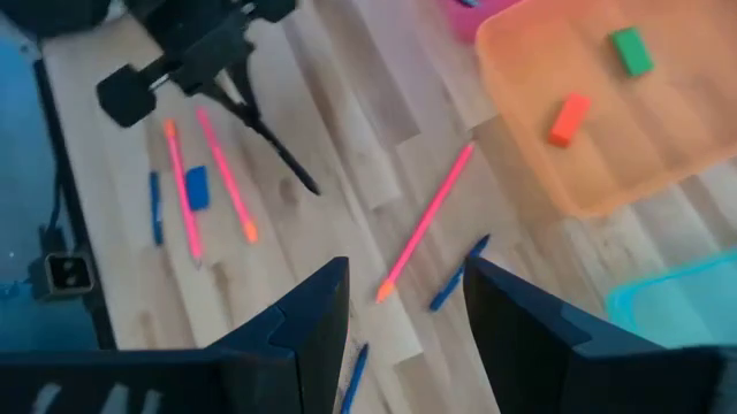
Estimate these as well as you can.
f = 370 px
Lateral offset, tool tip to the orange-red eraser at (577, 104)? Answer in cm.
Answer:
right 17.8 centimeters
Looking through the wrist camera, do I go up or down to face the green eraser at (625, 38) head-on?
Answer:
up
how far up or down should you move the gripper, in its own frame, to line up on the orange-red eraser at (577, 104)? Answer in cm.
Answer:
up 2.5 centimeters
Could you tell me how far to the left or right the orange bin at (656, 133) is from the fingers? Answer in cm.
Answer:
right 24.5 centimeters
